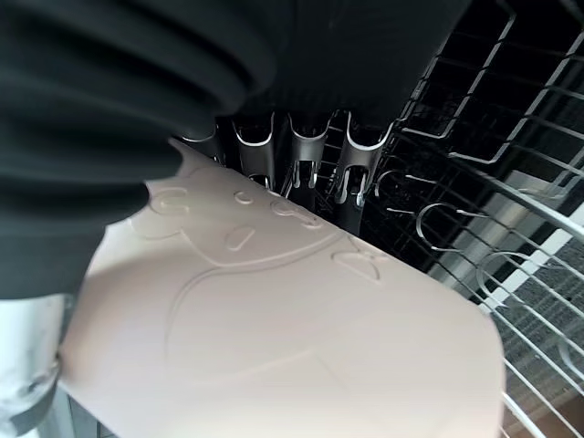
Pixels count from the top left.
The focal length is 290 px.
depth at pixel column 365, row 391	7cm
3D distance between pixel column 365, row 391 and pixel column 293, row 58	8cm
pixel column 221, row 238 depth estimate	8cm
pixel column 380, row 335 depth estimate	8cm
